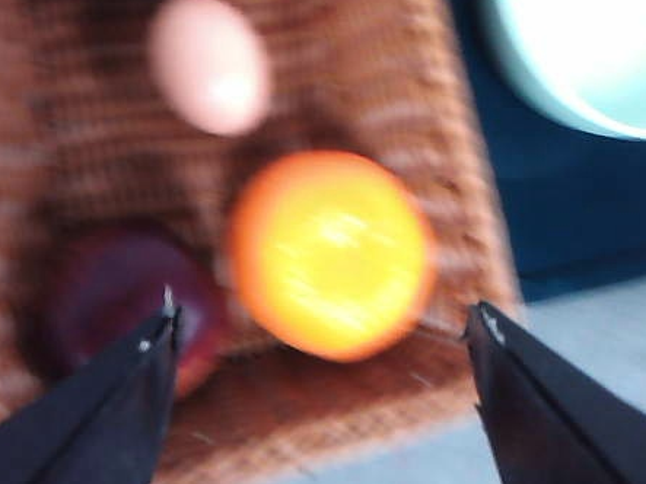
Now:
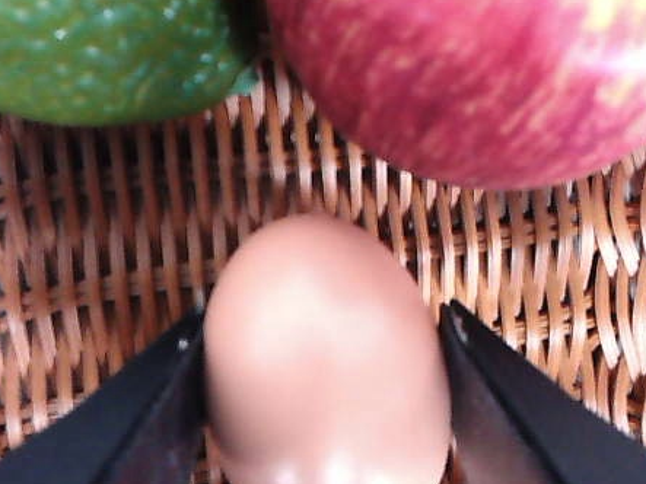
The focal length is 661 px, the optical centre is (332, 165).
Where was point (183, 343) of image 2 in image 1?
on the gripper
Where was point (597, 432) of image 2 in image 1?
on the gripper
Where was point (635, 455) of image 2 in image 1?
on the gripper
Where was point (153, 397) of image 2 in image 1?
on the gripper
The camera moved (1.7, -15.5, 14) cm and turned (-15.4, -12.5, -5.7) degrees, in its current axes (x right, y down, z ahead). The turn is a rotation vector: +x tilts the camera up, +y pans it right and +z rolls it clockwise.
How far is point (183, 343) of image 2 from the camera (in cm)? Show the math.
Match in image 1: it moves with the camera, so can't triangulate
Depth: about 10.6 cm
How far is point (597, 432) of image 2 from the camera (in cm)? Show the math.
Match in image 1: it moves with the camera, so can't triangulate
Depth: about 8.2 cm
